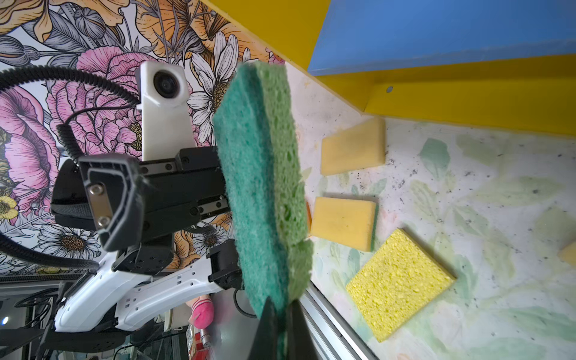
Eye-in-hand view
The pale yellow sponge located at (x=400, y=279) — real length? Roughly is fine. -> Roughly 12 centimetres.
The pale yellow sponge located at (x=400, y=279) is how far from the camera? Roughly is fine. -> Roughly 25 centimetres.
